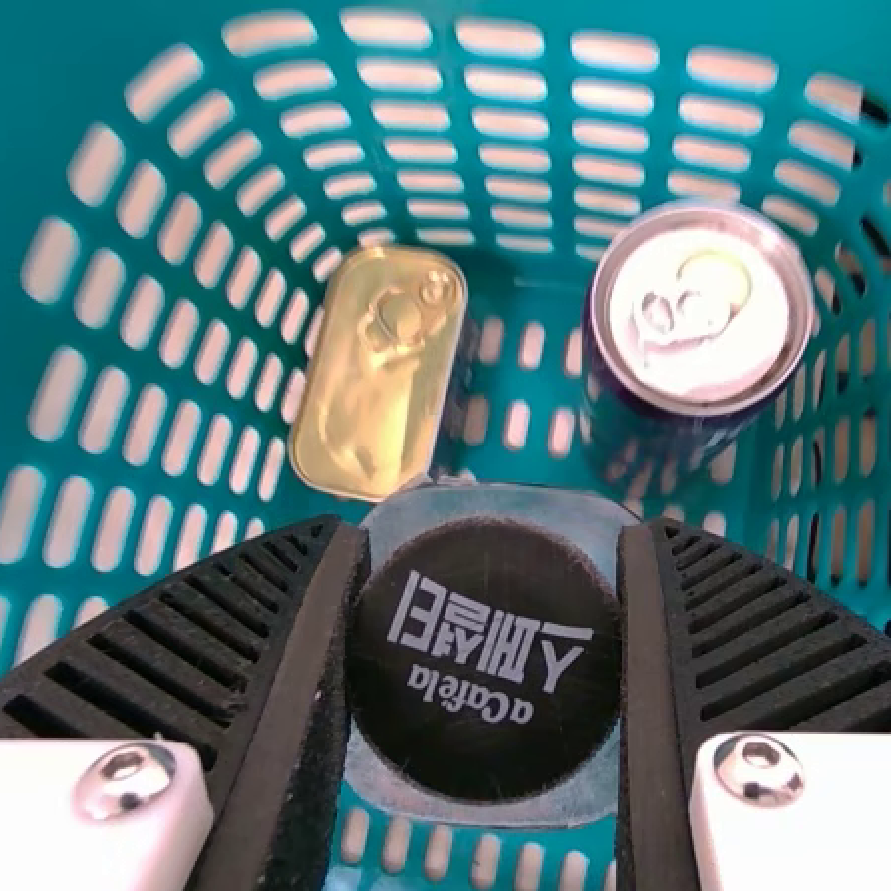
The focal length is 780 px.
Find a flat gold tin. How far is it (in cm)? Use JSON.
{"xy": [381, 377], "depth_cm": 30.1}
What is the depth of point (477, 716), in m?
0.105
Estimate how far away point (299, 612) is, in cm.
9.8
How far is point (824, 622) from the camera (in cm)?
9.6
